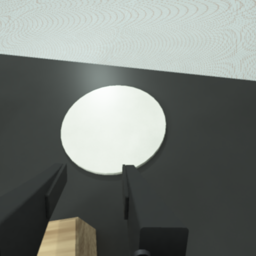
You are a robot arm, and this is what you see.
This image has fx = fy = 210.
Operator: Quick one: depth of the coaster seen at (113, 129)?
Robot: about 19.2 cm
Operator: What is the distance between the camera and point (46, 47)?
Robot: about 144.2 cm
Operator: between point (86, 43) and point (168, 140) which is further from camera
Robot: point (86, 43)
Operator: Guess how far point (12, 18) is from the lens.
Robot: about 173.0 cm
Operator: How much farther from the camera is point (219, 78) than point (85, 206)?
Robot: about 6.2 cm
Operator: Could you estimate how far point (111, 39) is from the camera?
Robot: about 142.0 cm
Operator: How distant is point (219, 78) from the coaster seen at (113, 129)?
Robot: about 12.5 cm
